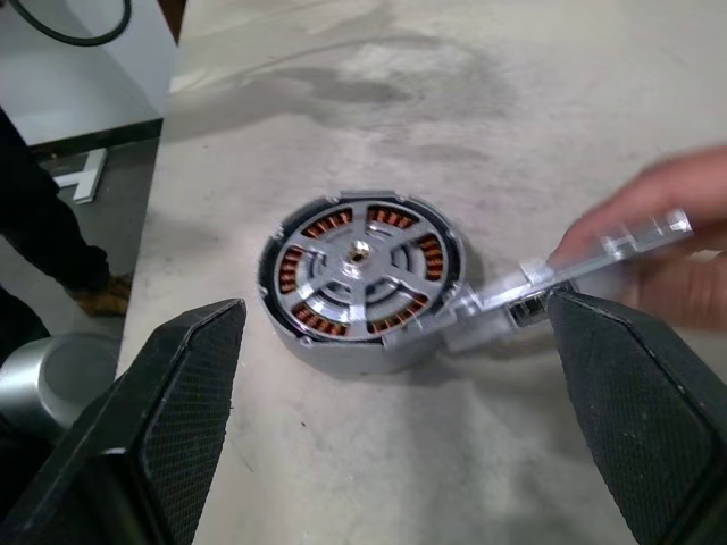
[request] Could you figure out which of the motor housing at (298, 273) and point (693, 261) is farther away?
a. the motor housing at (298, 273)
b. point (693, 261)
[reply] a.
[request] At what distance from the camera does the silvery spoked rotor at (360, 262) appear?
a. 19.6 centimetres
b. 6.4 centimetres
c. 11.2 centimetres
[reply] a.
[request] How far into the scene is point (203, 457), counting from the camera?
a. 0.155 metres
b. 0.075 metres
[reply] b.
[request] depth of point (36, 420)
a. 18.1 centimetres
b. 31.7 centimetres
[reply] b.
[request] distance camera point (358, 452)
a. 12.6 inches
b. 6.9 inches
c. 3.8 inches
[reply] b.
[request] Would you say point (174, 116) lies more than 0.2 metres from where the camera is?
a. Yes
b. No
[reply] a.
